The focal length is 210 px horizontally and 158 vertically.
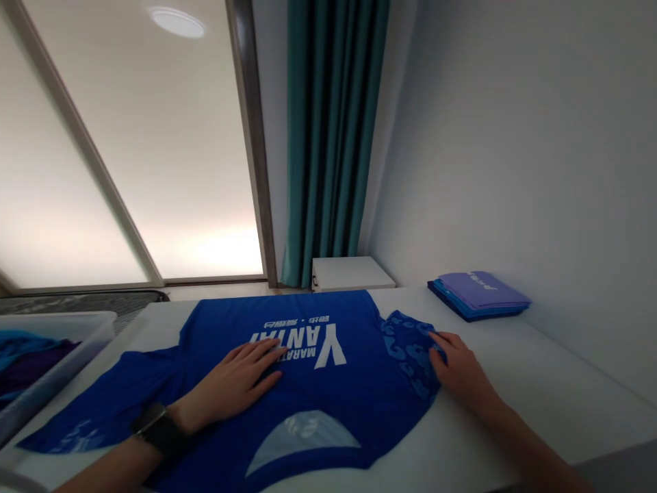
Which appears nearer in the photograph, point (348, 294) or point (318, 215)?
point (348, 294)

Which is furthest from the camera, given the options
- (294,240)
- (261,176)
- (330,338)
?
(294,240)

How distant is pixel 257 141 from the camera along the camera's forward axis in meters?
1.140

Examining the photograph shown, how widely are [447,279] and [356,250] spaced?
0.920 metres

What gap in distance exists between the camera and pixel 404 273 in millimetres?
1099

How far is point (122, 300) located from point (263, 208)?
0.873 metres

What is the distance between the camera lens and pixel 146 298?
86.2cm

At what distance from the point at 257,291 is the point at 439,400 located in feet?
6.004

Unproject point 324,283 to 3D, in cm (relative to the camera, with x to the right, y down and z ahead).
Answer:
(-2.5, 30.5, 131.6)

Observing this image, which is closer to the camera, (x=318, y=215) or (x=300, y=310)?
(x=300, y=310)

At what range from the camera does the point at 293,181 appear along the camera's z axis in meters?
1.168

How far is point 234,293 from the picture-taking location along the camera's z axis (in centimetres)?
184.6

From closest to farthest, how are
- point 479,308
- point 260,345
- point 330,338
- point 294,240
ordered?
point 260,345
point 330,338
point 479,308
point 294,240

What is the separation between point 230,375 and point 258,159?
1249 millimetres

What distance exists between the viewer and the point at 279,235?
1.445m

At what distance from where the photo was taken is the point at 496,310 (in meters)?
0.503

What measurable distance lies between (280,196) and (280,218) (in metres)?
0.177

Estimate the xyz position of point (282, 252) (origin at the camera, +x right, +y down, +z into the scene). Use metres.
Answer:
(-0.318, 0.052, 1.511)

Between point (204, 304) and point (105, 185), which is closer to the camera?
point (204, 304)

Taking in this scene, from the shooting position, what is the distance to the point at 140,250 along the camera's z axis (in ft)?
5.310

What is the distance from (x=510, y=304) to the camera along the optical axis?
50.8 cm

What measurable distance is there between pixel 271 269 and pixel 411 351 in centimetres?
139.4

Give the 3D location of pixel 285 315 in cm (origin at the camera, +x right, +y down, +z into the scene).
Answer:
(-10.1, 22.0, 51.5)
